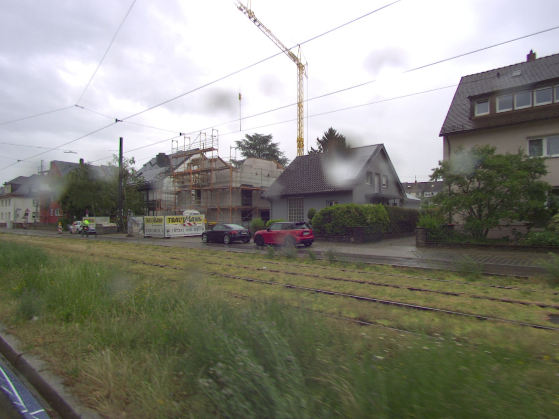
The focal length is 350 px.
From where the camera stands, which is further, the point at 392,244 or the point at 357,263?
the point at 392,244

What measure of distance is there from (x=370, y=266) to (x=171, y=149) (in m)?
35.6

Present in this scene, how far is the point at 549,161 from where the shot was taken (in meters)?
18.8

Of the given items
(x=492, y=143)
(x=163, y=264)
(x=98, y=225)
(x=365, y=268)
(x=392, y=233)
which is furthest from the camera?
(x=98, y=225)

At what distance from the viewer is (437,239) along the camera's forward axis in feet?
60.5

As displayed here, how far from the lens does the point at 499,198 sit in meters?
18.4

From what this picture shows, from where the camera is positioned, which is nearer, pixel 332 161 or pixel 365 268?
pixel 365 268

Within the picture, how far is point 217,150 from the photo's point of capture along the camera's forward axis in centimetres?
3694

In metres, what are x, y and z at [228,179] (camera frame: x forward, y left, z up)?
(37.70, 5.47, 3.16)

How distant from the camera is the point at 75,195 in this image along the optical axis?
46008mm

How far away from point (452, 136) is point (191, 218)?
21171 mm

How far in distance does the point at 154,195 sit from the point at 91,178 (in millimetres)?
8112

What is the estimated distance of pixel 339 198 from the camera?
2785 centimetres

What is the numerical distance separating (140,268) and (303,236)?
32.1ft

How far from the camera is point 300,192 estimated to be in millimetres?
29845

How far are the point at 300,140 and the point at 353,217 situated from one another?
149ft

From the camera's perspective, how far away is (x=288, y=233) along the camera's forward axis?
756 inches

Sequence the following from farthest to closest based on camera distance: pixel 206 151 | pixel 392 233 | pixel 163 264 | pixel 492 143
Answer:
pixel 206 151
pixel 392 233
pixel 492 143
pixel 163 264

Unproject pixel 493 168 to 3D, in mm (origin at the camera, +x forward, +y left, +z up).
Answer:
(20691, -12814, 2365)

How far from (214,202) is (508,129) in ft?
93.1

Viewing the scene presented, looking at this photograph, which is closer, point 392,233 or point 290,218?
point 392,233

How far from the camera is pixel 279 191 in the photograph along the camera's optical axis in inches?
1249

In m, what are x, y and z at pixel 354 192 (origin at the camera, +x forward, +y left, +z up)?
(27.31, -5.90, 1.27)
